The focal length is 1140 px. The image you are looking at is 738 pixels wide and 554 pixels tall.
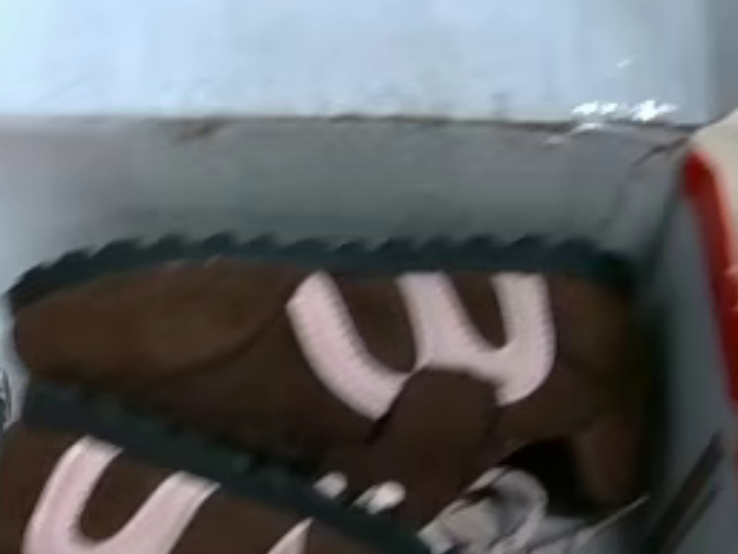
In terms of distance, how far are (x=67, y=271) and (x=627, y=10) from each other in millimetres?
147

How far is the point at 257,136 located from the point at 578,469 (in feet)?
0.355

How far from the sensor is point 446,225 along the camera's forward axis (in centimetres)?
28.7

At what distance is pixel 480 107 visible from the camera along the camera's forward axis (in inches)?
10.22

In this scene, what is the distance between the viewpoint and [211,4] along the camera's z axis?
266mm

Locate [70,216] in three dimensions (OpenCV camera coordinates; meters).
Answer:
(-0.077, -0.015, 0.288)

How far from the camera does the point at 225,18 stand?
26.5cm

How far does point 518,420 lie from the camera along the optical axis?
0.860 feet

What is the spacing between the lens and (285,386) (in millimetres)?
261

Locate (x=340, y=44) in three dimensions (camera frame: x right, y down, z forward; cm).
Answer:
(-0.7, -5.3, 26.3)

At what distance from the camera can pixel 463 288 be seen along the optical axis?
10.61 inches

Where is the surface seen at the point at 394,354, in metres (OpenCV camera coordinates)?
(0.005, 0.018, 0.261)

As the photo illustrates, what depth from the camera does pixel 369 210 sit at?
283mm

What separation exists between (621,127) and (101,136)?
4.66 inches

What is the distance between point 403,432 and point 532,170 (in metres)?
0.068

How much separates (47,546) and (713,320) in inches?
5.93

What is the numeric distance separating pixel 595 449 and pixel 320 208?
88mm

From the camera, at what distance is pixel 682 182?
276 millimetres
